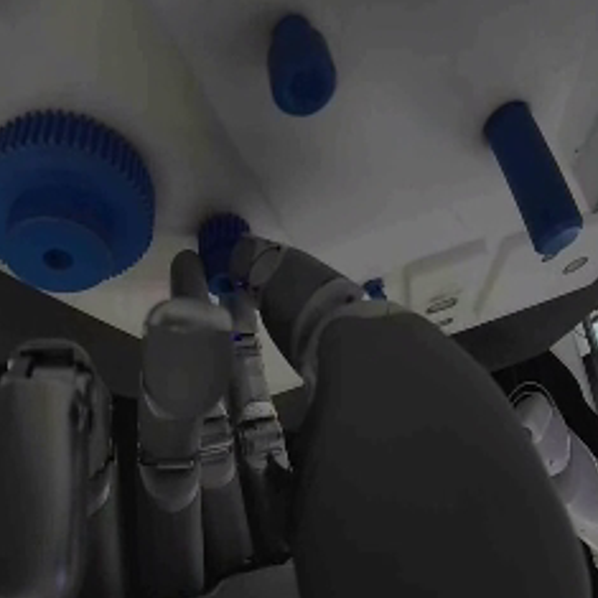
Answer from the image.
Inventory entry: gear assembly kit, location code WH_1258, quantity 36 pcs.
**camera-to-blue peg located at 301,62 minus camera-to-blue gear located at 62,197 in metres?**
-0.023 m

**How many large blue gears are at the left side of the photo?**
One

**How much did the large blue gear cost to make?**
Can't tell from the photo.

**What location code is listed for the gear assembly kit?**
The gear assembly kit's location code is WH_1258.

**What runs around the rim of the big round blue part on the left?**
Evenly spaced teeth or ridges

